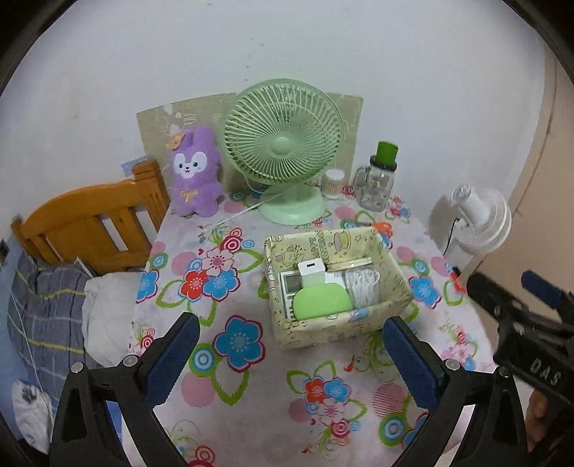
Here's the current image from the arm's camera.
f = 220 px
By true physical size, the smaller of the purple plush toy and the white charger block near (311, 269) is the white charger block.
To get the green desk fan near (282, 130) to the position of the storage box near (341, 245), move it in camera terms 10.4 centimetres to the right, 18.2 centimetres down and 6.8 centimetres forward.
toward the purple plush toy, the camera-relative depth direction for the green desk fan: farther
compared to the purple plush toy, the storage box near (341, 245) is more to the right in this shot.
